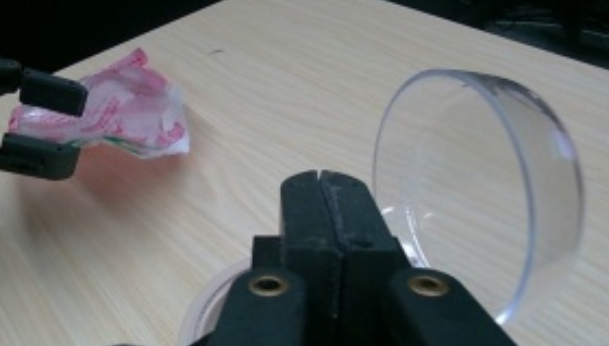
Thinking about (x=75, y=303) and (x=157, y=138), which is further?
(x=157, y=138)

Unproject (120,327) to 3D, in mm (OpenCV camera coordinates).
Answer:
(-112, 94, 280)

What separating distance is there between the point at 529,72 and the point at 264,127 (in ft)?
0.853

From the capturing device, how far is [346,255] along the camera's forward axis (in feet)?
0.257

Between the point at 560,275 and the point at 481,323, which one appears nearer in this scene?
the point at 481,323

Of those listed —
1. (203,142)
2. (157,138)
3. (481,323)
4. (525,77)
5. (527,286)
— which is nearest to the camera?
(481,323)

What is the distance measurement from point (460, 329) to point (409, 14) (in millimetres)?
561

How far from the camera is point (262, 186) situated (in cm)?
36.5

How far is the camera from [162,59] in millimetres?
523

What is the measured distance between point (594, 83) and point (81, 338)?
1.538ft

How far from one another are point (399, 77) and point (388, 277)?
413 millimetres

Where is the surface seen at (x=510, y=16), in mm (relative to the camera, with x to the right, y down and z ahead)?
(768, -587, 1821)

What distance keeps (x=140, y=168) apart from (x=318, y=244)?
33.9 cm

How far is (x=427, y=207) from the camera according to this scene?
0.590 feet

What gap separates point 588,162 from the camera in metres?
0.367

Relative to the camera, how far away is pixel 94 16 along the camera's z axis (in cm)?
99.7

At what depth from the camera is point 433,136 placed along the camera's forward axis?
17.1 centimetres

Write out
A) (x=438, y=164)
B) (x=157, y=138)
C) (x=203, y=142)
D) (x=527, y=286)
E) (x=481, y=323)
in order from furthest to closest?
(x=203, y=142) → (x=157, y=138) → (x=438, y=164) → (x=527, y=286) → (x=481, y=323)

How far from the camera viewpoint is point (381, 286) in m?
0.079

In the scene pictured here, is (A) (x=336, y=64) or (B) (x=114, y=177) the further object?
(A) (x=336, y=64)

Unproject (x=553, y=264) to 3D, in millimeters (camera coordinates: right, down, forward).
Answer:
(59, 22, 115)

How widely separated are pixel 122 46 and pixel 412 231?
0.486 meters

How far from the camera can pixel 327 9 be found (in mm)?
595
